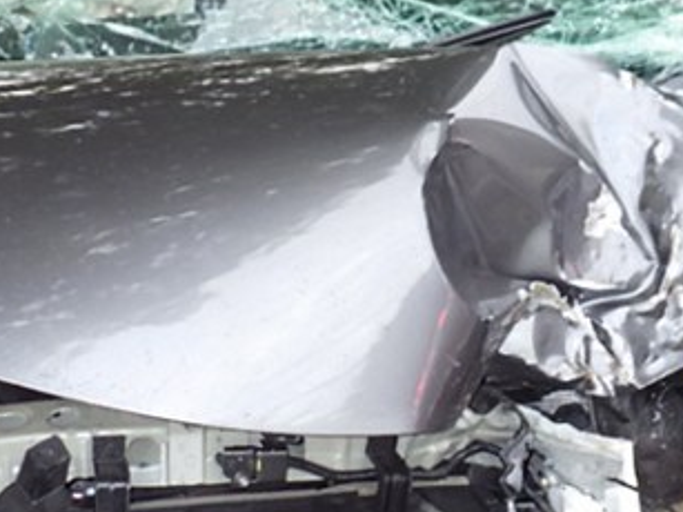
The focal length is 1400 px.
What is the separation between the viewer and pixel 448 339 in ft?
4.63

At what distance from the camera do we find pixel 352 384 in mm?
1373

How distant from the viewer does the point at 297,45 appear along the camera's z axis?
86.7 inches

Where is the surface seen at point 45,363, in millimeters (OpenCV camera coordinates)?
(-279, 103, 1342)

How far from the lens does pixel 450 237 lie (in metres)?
1.48

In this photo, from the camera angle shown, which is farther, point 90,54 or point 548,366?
point 90,54

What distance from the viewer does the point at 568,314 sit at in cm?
150

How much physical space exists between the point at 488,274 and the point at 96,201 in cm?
42

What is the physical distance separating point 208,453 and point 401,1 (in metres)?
1.03

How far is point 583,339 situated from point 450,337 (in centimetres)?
17

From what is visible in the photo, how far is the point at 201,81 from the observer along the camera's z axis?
1.76 m

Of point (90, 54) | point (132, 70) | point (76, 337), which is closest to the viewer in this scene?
point (76, 337)

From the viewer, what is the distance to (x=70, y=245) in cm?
142

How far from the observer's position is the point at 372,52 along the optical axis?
74.4 inches

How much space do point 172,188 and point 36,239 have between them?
0.15 metres

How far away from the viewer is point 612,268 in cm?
155

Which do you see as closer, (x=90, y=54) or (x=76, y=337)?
(x=76, y=337)

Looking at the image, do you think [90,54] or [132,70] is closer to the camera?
[132,70]

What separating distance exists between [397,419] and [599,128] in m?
0.49

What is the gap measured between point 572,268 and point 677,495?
32cm

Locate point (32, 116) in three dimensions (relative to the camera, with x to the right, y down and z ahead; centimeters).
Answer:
(-36, -16, 165)

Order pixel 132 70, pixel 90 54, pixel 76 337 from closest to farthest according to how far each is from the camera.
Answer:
pixel 76 337 → pixel 132 70 → pixel 90 54

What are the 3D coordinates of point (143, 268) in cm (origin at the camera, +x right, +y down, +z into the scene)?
(-19, 1, 140)
